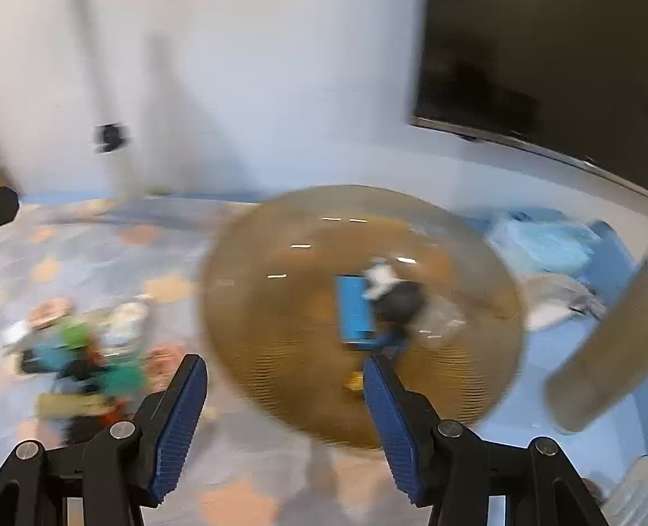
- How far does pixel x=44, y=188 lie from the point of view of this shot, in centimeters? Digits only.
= 46.6
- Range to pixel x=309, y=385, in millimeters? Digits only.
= 262
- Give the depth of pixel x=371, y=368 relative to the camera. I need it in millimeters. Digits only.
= 107
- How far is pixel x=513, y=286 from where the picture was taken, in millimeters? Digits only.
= 274
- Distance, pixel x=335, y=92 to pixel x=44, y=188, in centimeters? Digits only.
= 53.6
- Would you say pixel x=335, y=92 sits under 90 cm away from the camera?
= Yep.
